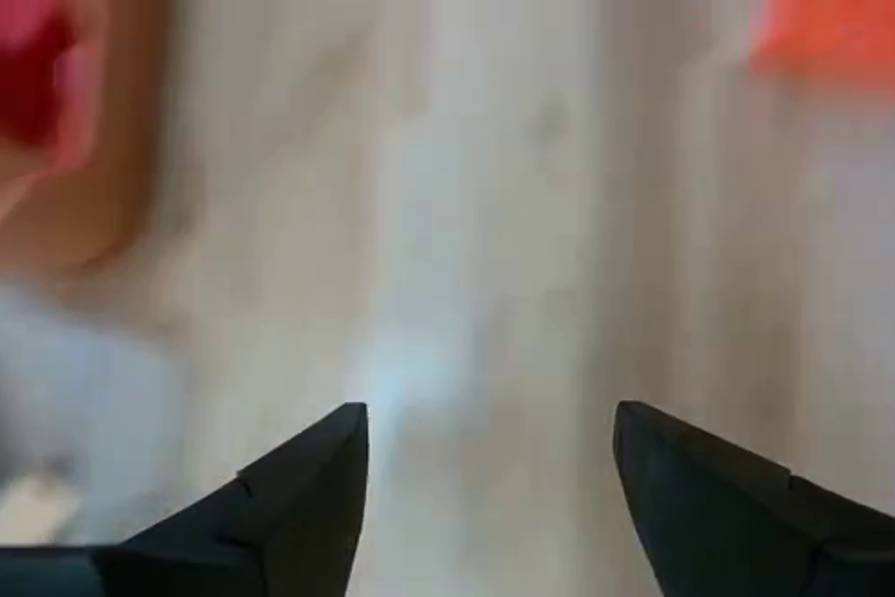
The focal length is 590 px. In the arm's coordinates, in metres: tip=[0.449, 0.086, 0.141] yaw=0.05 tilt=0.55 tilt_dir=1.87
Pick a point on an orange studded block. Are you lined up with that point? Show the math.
Orange studded block: at (877, 44)
Spot straight below the gripper: (510, 436)
Error right in the picture ≈ 0.145 m
Error up in the picture ≈ 0.147 m
Picture right, in the arm's axes = (cos(yaw), sin(yaw)) = (cos(0.05), sin(0.05)) = (0.999, 0.050)
Picture up, in the arm's axes = (-sin(yaw), cos(yaw)) = (-0.050, 0.999)
Move = error right × picture right + error up × picture up = 0.145 × (0.999, 0.050) + 0.147 × (-0.050, 0.999) = (0.138, 0.154) m
Goal = tip + move = (0.449, 0.086) + (0.138, 0.154) = (0.587, 0.240) m
Distance to move = √(0.138² + 0.154²) = 0.207 m
Lined up (within 0.02 m)? 0.207 ≥ 0.02, so no
